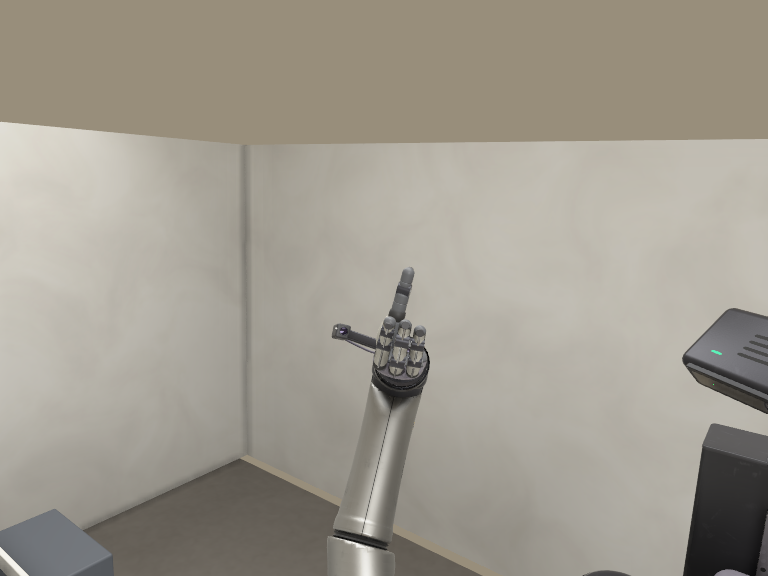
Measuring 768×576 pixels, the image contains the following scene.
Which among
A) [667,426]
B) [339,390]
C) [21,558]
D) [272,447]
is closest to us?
[21,558]

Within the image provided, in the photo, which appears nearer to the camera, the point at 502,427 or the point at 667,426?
the point at 667,426

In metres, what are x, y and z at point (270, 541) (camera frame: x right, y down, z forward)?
(-0.461, 1.029, 2.282)

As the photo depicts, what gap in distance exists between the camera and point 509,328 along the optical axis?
198.7 cm

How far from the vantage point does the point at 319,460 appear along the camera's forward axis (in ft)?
8.720

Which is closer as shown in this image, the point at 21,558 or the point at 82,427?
the point at 21,558

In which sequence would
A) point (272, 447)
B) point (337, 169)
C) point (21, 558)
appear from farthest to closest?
point (272, 447) → point (337, 169) → point (21, 558)

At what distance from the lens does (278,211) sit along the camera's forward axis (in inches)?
102.71

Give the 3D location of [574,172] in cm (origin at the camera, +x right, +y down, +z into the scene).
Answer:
(60.5, -36.7, 178.5)

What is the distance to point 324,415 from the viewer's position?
2.599 m

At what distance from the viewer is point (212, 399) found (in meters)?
2.748

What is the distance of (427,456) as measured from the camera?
7.464 feet

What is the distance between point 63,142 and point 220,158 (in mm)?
689

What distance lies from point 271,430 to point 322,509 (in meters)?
0.514

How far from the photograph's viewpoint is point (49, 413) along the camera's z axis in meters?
2.134

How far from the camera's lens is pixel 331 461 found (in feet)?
8.564

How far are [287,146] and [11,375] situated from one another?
4.603ft

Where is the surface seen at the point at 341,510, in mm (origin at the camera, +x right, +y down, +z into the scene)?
(-49, 254, 642)

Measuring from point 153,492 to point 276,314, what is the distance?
0.973 metres

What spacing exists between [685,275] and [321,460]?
1.768m

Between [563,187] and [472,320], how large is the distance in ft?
1.880

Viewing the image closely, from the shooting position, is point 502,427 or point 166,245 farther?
point 166,245

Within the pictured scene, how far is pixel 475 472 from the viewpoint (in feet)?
7.048
